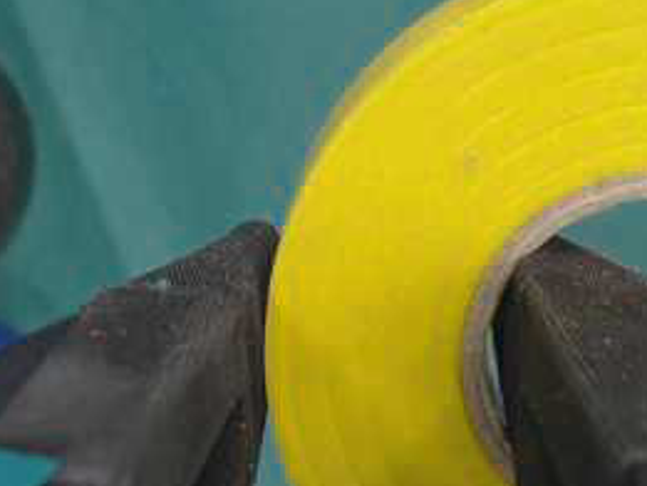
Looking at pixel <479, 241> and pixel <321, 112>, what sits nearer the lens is pixel <479, 241>.
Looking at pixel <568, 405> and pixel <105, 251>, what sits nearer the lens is pixel <568, 405>.
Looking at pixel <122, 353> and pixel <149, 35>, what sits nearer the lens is pixel <122, 353>.
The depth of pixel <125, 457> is 4 inches.
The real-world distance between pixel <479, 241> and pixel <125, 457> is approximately 2 inches.
